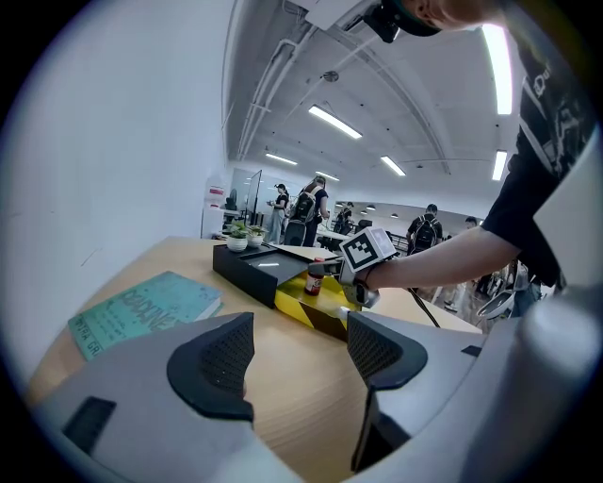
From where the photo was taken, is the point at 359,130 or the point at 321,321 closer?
the point at 321,321

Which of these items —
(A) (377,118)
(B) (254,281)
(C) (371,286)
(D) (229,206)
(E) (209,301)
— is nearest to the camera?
(E) (209,301)

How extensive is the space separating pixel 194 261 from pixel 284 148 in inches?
244.98

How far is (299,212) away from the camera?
205.8 centimetres

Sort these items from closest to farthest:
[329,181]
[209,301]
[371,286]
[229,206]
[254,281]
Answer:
[209,301] < [371,286] < [254,281] < [229,206] < [329,181]

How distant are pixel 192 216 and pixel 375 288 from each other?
168.5cm

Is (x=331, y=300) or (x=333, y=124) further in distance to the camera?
(x=333, y=124)

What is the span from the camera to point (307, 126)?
145.33 inches

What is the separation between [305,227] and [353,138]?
12.716 feet

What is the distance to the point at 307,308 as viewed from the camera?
0.268m

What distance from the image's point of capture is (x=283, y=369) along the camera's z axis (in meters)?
0.172

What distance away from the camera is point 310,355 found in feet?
0.678

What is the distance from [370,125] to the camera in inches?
114.86

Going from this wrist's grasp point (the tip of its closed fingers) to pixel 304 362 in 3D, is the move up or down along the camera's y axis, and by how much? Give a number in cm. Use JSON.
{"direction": "down", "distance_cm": 14.2}

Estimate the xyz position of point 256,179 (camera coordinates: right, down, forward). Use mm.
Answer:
(-972, -1369, 2895)

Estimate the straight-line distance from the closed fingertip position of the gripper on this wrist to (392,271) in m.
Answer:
0.207

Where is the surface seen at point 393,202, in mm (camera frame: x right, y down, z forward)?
(3413, -1478, 4640)

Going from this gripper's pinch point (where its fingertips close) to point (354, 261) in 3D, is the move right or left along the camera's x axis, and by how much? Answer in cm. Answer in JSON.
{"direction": "right", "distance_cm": 9.4}

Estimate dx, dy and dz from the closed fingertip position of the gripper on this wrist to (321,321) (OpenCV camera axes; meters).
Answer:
(0.032, 0.102, 0.148)

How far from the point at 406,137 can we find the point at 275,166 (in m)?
4.643

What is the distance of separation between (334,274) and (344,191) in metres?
6.258

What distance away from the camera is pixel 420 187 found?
4.046m

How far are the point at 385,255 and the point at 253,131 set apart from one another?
412.8cm

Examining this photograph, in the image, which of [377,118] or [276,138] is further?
[276,138]

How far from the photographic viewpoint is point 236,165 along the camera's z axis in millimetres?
4870

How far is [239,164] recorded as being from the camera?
16.062ft

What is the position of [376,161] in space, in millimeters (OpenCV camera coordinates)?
(2943, -3153, 4766)
